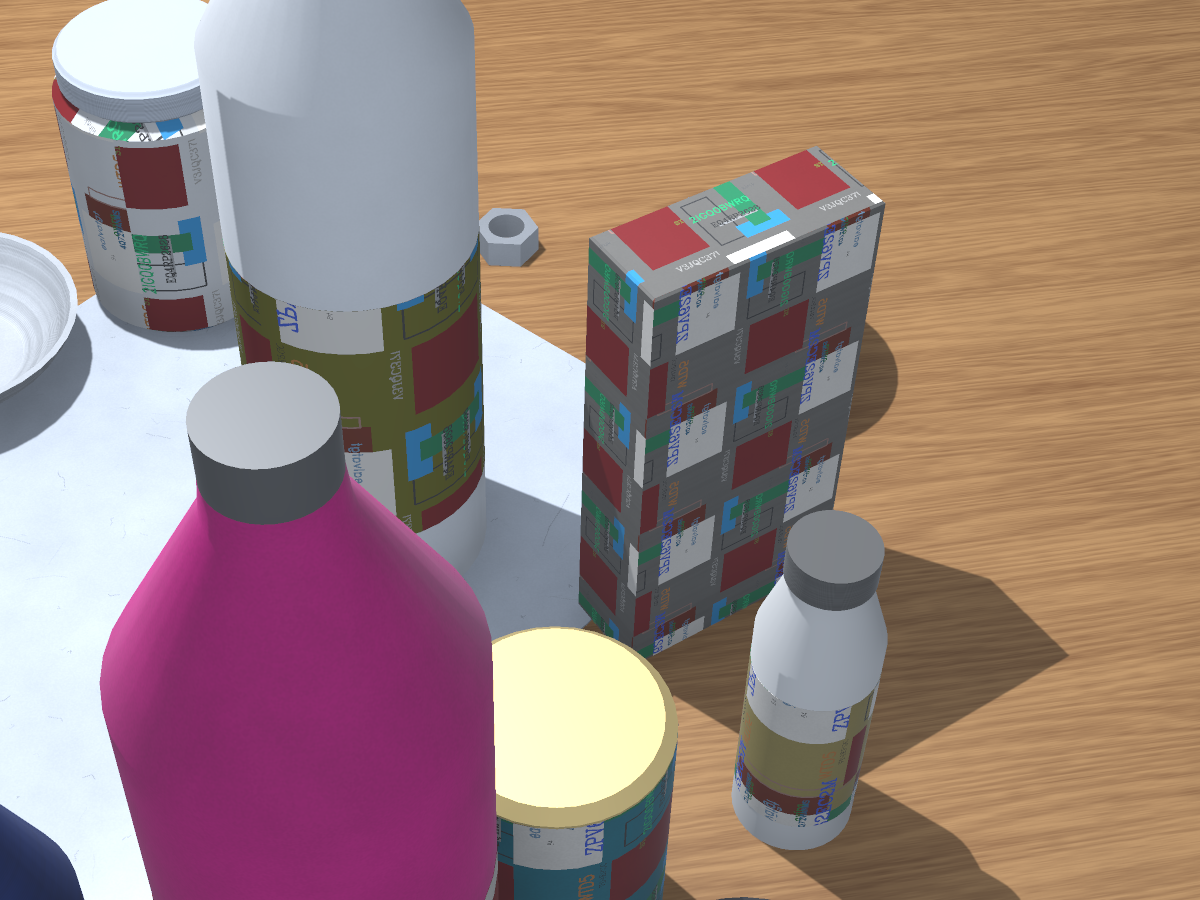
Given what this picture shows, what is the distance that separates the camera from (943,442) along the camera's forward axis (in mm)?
810

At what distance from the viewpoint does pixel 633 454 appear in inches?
25.37

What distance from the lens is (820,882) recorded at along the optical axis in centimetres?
66.0

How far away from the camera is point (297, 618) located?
38.6 centimetres

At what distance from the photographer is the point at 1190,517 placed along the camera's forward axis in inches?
30.86

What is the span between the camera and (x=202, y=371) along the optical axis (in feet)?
2.71

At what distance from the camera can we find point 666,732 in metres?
0.57

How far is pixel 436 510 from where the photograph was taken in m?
0.71

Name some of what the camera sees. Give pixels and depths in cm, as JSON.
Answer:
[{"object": "jar", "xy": [142, 162], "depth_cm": 76.9}, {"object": "box", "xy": [718, 391], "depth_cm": 63.8}]

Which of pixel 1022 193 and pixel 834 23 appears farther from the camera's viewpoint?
pixel 834 23

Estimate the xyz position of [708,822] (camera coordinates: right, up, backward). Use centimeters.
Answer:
(3.9, -13.2, -67.5)

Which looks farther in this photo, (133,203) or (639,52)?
(639,52)

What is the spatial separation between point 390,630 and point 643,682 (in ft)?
0.64

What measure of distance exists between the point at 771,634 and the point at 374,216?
0.598 ft

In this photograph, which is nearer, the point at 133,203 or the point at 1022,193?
the point at 133,203

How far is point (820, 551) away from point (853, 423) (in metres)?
0.24

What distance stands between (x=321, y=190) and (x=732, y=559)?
220mm

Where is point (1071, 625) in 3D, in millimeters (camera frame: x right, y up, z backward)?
(184, -69, -742)
